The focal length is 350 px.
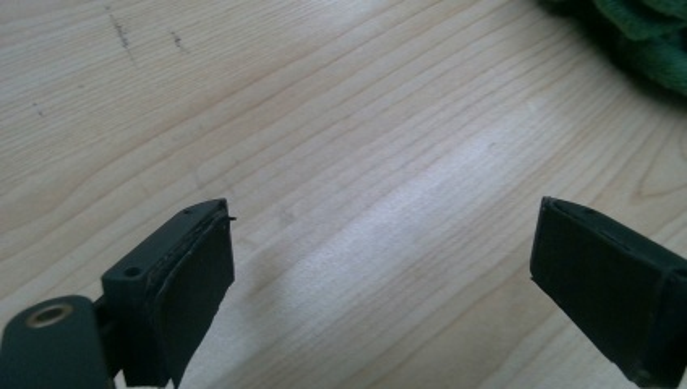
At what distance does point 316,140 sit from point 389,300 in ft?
0.221

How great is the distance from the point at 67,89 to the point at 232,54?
7.2 centimetres

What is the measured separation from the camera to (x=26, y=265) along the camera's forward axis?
4.76 inches

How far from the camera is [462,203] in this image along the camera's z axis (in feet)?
0.420

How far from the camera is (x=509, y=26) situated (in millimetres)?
165

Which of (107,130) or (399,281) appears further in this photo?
(107,130)

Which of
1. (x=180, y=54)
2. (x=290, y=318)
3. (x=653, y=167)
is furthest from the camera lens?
(x=180, y=54)

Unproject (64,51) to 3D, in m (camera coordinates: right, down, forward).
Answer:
(-0.126, -0.065, 0.158)

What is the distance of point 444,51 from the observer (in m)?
0.159

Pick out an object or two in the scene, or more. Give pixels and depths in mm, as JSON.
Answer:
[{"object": "cloth", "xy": [640, 36], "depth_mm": 136}]

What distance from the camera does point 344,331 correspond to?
0.111m

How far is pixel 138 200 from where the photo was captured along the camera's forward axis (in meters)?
0.131

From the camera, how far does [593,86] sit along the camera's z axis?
5.87 inches

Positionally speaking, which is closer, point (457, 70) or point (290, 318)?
point (290, 318)

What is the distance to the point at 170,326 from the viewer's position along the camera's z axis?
0.064 meters

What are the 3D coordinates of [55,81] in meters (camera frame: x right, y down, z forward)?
(-0.124, -0.049, 0.151)

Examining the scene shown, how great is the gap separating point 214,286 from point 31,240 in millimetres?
92

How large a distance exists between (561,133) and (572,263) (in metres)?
0.080
